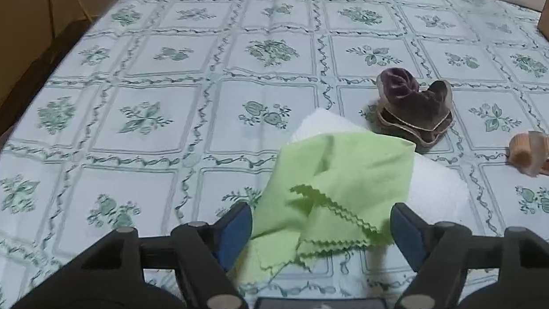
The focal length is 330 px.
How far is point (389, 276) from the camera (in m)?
0.167
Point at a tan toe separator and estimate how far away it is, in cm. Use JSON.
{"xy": [536, 153], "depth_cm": 21.3}
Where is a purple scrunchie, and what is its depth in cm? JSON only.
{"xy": [415, 111], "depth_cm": 22.1}
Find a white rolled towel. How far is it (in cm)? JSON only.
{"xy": [437, 189], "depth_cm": 18.2}
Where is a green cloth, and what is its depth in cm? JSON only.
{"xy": [331, 193], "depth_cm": 16.3}
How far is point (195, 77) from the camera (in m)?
0.272
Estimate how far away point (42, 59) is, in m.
1.025
